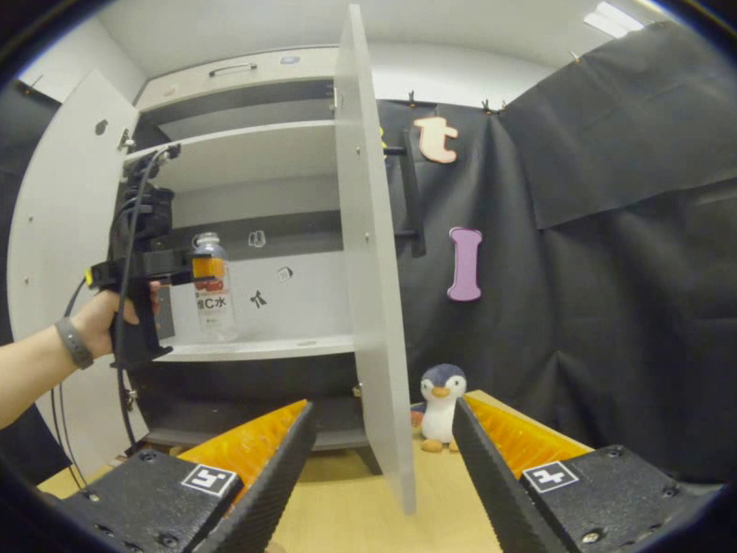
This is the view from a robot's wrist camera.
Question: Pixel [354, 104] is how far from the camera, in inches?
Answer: It's 11.5 in away.

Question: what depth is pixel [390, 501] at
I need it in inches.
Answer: Roughly 16.5 in.

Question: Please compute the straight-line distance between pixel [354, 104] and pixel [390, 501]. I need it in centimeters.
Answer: Best guess: 74.0 cm.

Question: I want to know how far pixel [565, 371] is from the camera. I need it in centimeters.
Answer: Somewhere near 94.3 cm.

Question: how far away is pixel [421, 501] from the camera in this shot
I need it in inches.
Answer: The camera is 16.5 in from pixel [421, 501].

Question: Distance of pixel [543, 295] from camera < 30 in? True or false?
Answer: false

